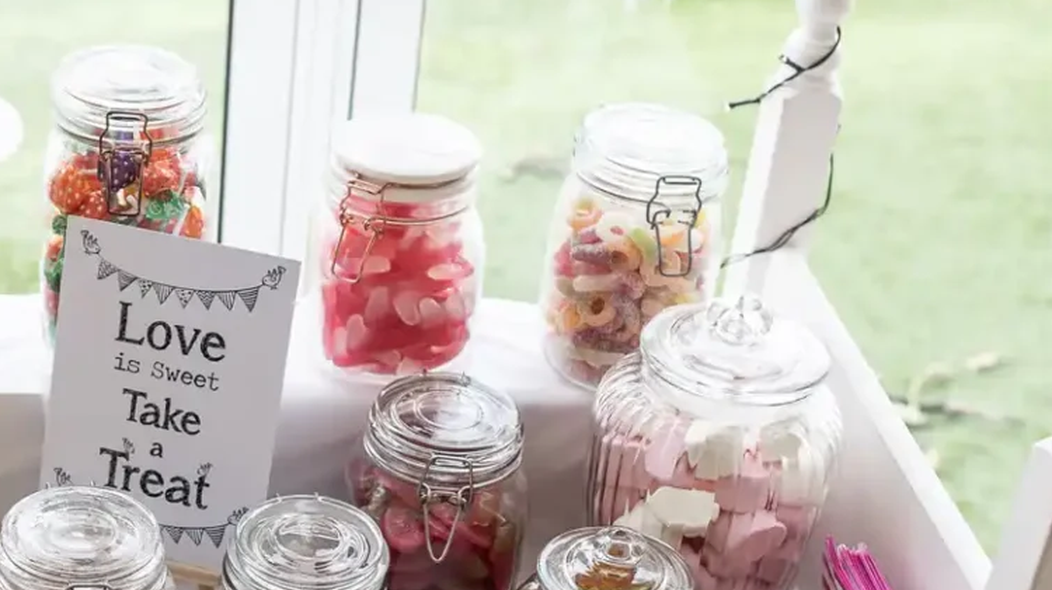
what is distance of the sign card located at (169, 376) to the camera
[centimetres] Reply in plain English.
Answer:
The sign card located at (169, 376) appears at a camera distance of 163.8 centimetres.
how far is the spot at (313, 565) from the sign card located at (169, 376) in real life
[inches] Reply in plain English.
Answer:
The distance from the sign card located at (169, 376) to the spot at (313, 565) is 5.6 inches.
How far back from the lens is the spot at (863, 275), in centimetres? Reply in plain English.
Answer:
The depth of the spot at (863, 275) is 238.7 centimetres.
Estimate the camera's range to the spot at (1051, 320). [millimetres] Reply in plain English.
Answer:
In camera coordinates, the spot at (1051, 320) has a depth of 2389 millimetres.
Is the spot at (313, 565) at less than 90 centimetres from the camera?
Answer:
no
